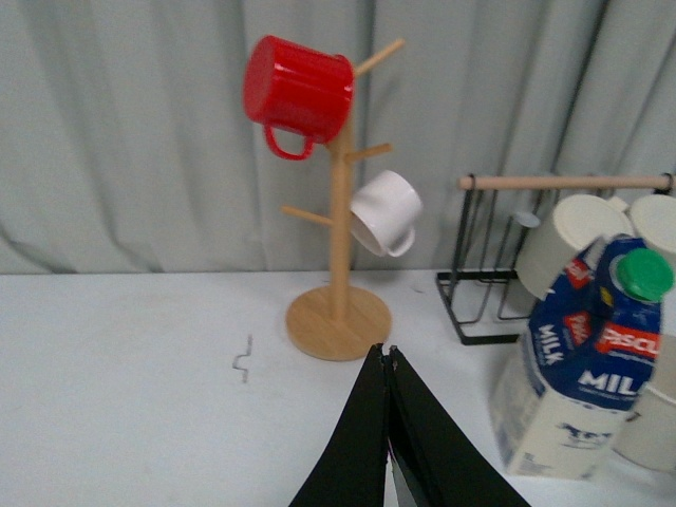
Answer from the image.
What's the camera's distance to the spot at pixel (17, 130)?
440 mm, roughly.
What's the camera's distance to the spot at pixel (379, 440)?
69 mm, roughly.
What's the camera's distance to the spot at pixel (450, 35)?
407 mm, roughly.
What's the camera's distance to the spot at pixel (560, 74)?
449 mm, roughly.
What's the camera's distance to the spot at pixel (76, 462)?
359 mm, roughly.
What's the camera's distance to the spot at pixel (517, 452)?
341 mm, roughly.
